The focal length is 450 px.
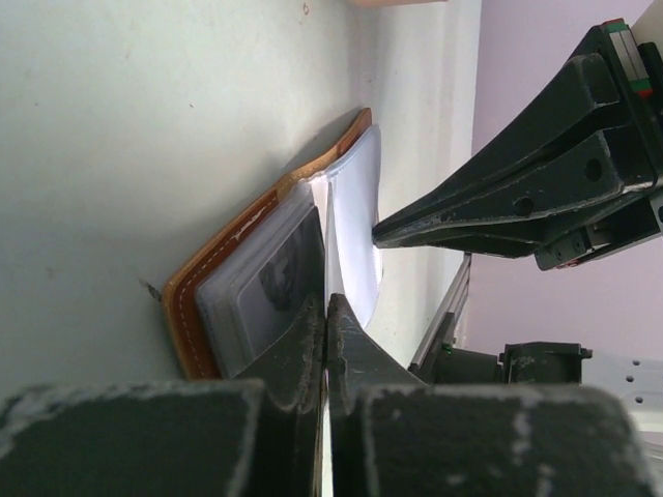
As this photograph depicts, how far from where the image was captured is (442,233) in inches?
8.62

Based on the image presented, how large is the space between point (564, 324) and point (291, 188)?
70.1cm

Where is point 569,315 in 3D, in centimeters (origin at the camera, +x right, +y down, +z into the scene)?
(38.3, 10.7, 71.2)

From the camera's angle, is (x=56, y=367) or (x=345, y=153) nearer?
(x=56, y=367)

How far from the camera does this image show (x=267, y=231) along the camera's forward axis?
0.134 m

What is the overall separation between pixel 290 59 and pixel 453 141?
14.49 inches

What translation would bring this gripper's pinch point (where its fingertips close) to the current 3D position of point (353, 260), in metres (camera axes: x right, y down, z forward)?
(0.012, -0.013, 0.056)

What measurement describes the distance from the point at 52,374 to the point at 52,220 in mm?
30

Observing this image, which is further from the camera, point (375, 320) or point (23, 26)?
point (375, 320)

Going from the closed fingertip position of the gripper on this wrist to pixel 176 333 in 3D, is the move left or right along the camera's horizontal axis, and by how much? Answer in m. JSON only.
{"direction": "left", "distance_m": 0.036}

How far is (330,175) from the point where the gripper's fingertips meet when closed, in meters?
0.053

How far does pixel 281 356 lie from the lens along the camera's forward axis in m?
0.091

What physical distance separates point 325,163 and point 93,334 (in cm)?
10.8

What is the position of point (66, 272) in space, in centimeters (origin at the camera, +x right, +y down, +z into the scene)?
(-5.1, 0.5, 8.5)

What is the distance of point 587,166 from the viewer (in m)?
0.152

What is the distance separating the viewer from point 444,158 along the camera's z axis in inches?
17.85

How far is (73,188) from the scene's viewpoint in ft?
0.278

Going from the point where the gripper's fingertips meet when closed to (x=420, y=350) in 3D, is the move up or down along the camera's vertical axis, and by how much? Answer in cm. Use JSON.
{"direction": "down", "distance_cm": 8.1}

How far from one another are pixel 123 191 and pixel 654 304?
0.773 metres

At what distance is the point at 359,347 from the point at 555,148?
0.398 feet

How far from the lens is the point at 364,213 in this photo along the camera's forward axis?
21.4 cm

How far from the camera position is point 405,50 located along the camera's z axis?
0.282 meters

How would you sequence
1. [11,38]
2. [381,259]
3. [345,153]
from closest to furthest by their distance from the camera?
[11,38] < [345,153] < [381,259]

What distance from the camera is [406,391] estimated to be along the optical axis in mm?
33

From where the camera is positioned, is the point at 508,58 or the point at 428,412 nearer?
the point at 428,412

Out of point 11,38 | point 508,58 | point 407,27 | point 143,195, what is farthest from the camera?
point 508,58

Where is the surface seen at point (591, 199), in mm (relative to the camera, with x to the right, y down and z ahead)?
(90, -17, 153)
